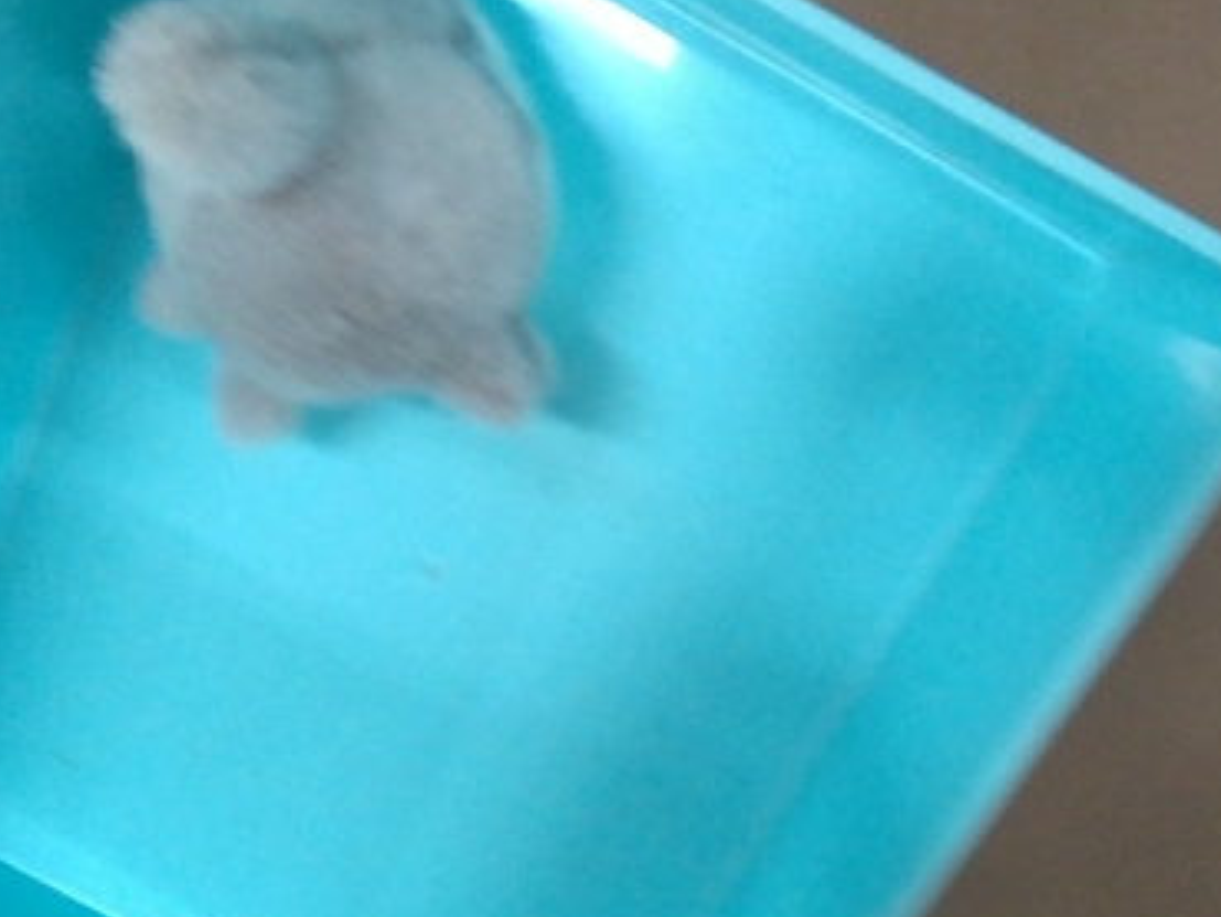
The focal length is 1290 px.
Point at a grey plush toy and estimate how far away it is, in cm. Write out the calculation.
Pixel: (322, 110)
Endpoints: (158, 226), (547, 149)
Span in the image = sqrt((547 - 158)**2 + (226 - 149)**2) = 397 px
True span ~ 8.2 cm
Depth = focal length * true span / span in the image = 1290 * 8.2 / 397 = 26.6 cm
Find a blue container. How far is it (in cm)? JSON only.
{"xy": [587, 733], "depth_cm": 34.4}
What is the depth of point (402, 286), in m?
0.271
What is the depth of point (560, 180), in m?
0.300
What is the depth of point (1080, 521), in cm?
25.0
